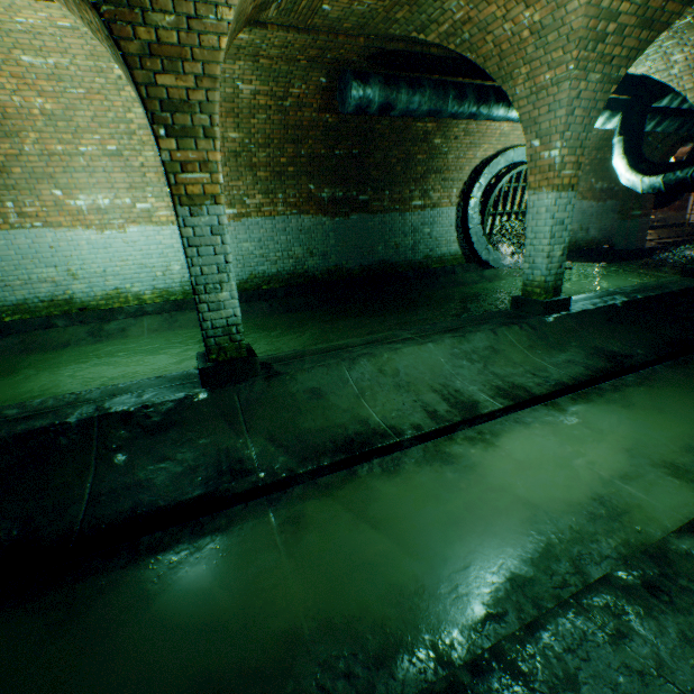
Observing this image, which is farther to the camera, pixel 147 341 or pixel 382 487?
pixel 147 341

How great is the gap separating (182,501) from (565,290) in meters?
10.5

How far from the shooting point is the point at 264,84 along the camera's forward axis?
6.71 m

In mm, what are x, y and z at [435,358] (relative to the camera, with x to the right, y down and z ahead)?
(1119, 153, 4558)

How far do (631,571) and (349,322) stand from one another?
646 cm

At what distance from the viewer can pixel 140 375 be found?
5.33 m

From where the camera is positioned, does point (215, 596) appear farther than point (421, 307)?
No

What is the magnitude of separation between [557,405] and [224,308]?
375 centimetres

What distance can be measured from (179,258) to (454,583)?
798 cm

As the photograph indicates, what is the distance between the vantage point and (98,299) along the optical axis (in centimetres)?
752

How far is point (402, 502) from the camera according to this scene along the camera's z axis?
2.71m

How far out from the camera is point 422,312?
8425 mm

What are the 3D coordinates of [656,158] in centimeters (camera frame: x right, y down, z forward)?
(1027, -624, 1196)

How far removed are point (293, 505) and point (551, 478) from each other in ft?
6.72

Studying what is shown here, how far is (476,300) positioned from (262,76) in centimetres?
672

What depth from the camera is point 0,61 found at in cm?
528

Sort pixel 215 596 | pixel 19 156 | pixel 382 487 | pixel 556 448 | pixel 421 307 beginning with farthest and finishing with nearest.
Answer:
pixel 421 307 > pixel 19 156 > pixel 556 448 > pixel 382 487 > pixel 215 596

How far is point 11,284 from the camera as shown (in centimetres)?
690

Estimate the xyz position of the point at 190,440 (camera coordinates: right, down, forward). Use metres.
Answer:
(-1.44, 0.87, 3.31)

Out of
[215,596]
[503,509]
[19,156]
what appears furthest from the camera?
[19,156]

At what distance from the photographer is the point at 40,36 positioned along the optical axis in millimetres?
5081

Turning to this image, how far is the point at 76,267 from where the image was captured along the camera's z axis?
724cm

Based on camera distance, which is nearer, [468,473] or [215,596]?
[215,596]
